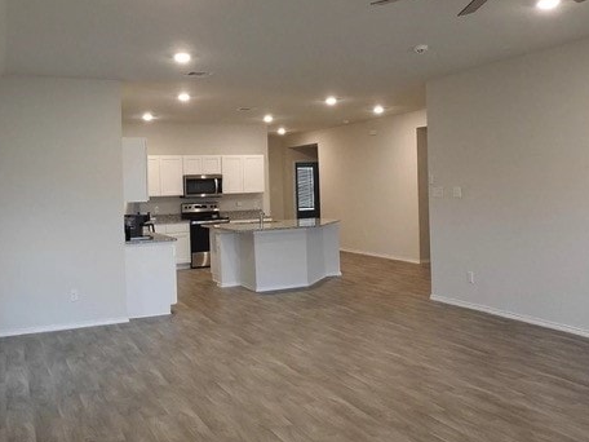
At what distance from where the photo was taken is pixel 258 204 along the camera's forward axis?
10.9 metres

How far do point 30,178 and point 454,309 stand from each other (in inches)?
186

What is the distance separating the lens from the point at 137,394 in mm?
3912

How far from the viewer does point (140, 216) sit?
6.89 metres

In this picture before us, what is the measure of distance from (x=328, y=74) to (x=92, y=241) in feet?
10.1

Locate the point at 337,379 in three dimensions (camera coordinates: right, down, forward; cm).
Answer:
(31, 117, 419)

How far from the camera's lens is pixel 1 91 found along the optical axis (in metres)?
5.31

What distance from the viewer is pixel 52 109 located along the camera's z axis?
551cm

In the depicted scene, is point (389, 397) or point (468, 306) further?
point (468, 306)

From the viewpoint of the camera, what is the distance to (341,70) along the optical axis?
5.86 metres

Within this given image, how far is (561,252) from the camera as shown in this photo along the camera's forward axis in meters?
5.34

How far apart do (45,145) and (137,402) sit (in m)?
3.01

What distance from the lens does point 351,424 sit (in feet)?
11.1

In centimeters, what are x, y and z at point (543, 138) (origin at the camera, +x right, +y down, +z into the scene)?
(236, -79, 542)

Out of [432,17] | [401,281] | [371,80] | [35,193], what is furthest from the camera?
[401,281]

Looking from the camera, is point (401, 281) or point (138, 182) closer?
point (138, 182)

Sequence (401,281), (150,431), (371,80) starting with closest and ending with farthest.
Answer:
1. (150,431)
2. (371,80)
3. (401,281)

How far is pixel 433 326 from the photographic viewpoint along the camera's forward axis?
5.65 meters

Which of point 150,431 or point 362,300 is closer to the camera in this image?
point 150,431

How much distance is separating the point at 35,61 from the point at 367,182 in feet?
23.7

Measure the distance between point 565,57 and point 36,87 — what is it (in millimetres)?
5083

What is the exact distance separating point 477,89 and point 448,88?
42 centimetres

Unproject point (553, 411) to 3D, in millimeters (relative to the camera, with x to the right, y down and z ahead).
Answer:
(1577, 1160, 3546)
